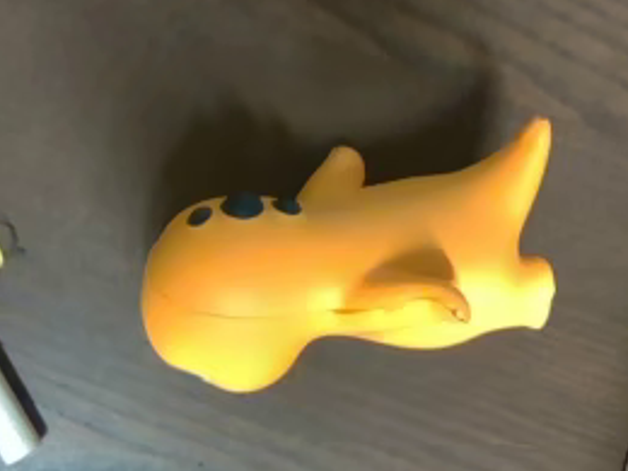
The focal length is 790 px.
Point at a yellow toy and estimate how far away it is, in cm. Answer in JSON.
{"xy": [382, 262], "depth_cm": 25.0}
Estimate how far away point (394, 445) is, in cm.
31.2
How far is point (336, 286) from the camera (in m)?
0.246
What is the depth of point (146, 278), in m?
0.264
